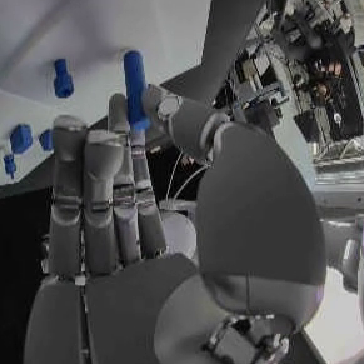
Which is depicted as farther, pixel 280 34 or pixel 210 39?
pixel 280 34

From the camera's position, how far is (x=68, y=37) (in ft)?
0.232

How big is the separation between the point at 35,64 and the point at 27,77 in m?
0.012

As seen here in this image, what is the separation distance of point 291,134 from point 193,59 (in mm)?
3304

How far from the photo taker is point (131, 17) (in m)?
0.087

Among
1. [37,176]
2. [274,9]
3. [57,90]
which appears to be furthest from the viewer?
[274,9]

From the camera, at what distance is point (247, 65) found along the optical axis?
1.069 meters

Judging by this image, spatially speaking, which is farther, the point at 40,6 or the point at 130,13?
the point at 130,13

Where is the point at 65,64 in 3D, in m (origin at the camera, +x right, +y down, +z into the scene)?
(-0.078, -0.061, 0.084)

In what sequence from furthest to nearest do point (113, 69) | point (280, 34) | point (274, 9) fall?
point (280, 34)
point (274, 9)
point (113, 69)

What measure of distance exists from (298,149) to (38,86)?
3.547 m

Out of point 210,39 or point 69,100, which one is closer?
point 69,100

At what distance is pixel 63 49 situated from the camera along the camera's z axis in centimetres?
7.6

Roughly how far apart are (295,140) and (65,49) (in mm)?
3496

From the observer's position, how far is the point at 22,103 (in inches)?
3.64

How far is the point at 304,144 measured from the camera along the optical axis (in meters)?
2.689

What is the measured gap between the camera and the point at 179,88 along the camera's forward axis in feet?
0.883

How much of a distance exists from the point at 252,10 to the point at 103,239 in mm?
216

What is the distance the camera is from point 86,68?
0.351 ft

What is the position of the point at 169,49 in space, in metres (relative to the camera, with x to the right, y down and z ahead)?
(-0.012, -0.107, 0.149)

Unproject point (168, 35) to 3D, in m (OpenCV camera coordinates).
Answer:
(-0.011, -0.105, 0.127)

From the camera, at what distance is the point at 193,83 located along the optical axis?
0.902 feet

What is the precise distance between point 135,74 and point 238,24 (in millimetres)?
137
